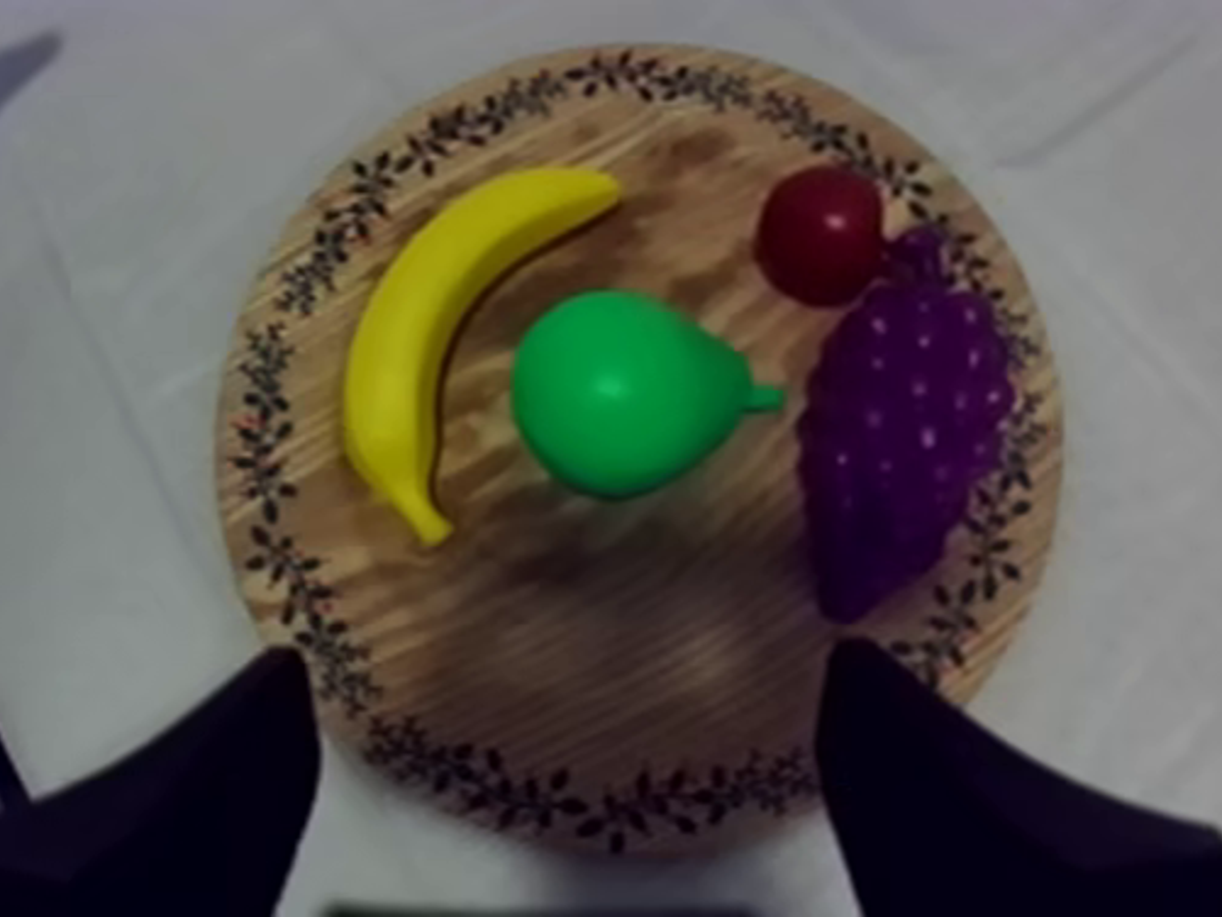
<question>Is the breadth of the pear smaller than 2 inches? Write 1 for yes and 0 for no.</question>
<answer>0</answer>
<question>Tell me how far into the scene the pear sits, measured from the camera.</question>
<answer>Depth: 10.9 inches.</answer>
